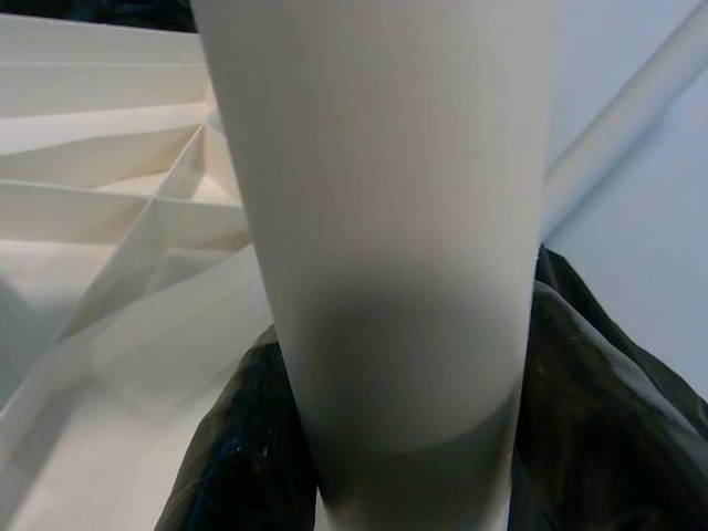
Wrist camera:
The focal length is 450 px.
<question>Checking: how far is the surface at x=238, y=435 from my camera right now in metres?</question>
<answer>0.058</answer>
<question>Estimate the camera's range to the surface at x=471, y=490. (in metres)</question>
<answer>0.067</answer>
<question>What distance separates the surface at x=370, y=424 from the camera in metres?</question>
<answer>0.061</answer>
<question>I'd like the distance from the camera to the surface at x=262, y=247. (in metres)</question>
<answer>0.057</answer>
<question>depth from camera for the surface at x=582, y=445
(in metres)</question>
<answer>0.057</answer>
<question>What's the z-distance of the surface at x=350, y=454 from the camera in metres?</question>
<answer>0.064</answer>
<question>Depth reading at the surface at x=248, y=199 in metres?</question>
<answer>0.056</answer>
